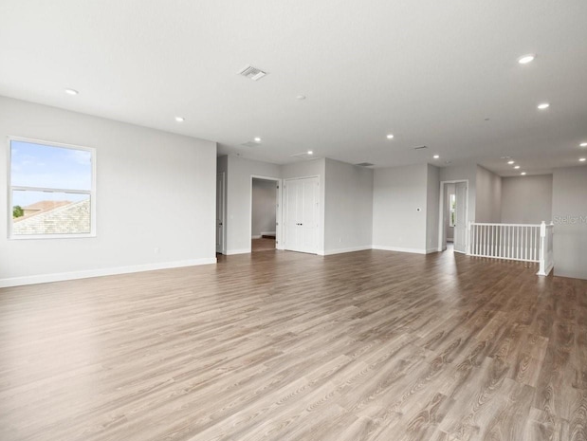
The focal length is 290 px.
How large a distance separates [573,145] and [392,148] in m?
4.15

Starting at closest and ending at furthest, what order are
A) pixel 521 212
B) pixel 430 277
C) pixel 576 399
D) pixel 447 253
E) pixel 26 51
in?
1. pixel 576 399
2. pixel 26 51
3. pixel 430 277
4. pixel 447 253
5. pixel 521 212

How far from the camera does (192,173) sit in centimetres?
666

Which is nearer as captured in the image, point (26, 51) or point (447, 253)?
point (26, 51)

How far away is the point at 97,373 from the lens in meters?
2.19

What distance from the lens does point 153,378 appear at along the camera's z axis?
2.11 metres

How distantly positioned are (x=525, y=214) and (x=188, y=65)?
1466cm

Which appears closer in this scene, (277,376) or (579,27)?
(277,376)

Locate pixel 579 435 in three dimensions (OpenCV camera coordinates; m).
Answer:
(1.58, 1.19, 1.59)

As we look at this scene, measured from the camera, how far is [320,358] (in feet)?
7.99

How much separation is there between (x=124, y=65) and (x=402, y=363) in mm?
4314

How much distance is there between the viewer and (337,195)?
29.8ft

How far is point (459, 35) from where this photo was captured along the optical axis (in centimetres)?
273

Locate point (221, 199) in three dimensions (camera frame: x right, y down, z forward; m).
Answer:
(-2.15, -0.62, 8.63)

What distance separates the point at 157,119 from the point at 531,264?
369 inches

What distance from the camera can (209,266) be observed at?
21.5 feet

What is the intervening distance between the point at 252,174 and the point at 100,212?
4.56 meters

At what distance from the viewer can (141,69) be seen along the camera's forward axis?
3531 millimetres

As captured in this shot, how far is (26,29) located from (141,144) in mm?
3134

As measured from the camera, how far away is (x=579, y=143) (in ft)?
21.7

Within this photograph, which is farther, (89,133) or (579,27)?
(89,133)

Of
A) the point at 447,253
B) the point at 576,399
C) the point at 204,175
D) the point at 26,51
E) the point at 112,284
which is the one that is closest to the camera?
the point at 576,399

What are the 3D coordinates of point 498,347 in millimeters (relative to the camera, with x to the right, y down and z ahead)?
(1888, 1171, 2659)
